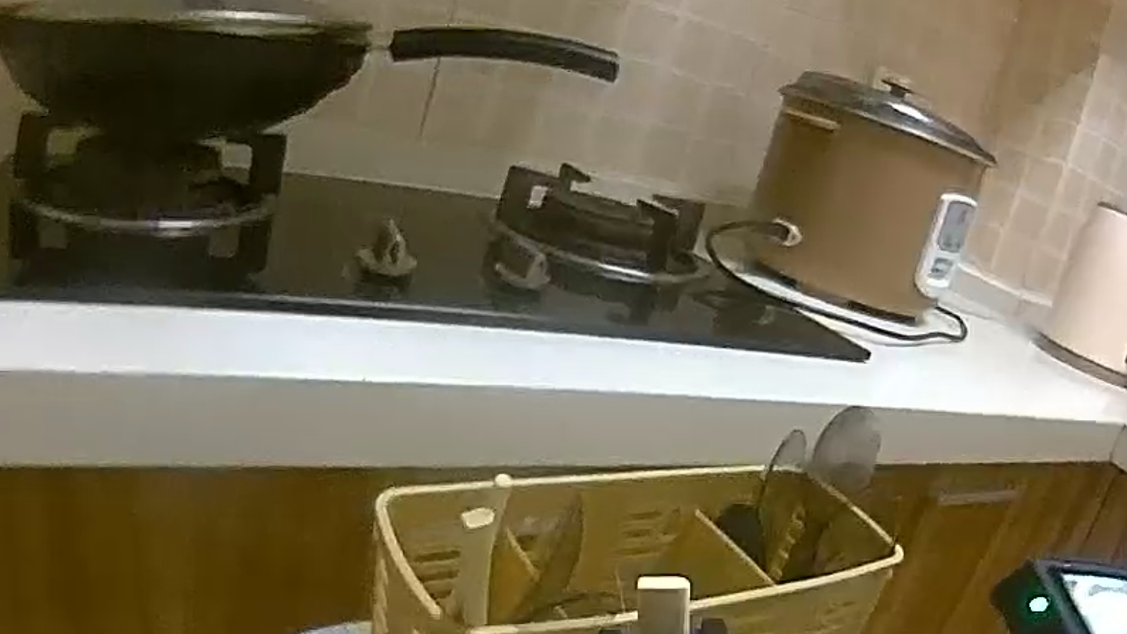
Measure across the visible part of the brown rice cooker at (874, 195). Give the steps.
Actual size ≈ 25.2 cm
Edge pixels: (765, 157), (971, 229)
Size in the image = √((971 - 765)² + (229 - 157)²) = 218 px
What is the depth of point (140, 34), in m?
0.420
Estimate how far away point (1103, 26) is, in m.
1.203
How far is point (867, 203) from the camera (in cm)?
91.1
